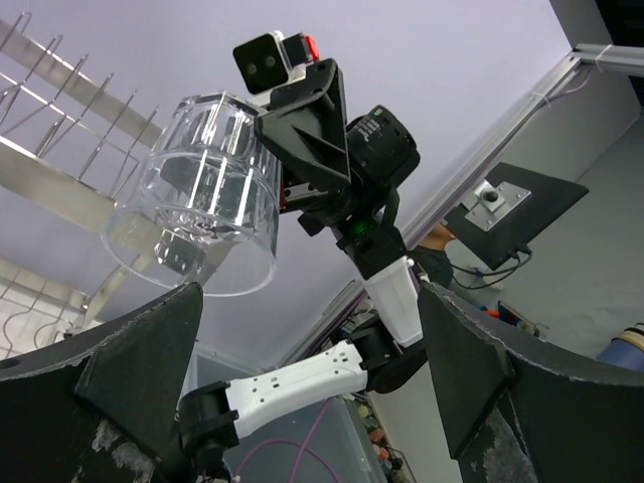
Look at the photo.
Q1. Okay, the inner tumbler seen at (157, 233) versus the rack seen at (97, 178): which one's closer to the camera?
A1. Should be the inner tumbler.

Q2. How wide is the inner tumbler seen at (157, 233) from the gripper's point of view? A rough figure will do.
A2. About 7 cm, judging by the image.

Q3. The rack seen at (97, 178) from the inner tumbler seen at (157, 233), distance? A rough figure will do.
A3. Roughly 50 cm.

